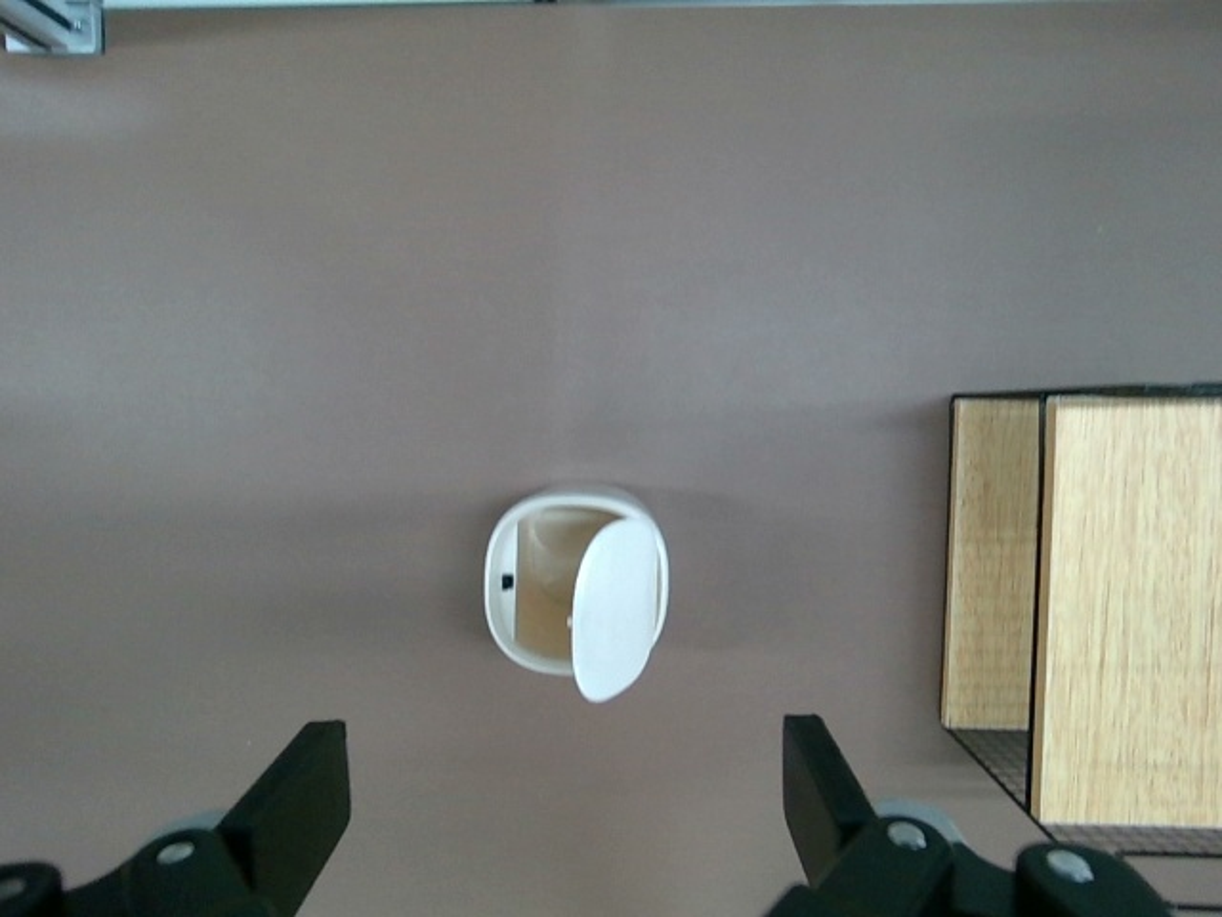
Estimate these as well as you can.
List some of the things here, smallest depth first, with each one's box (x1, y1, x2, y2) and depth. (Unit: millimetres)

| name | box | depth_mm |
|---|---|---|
| wooden box | [941, 384, 1222, 827] | 487 |
| white trash can | [485, 487, 668, 703] | 518 |

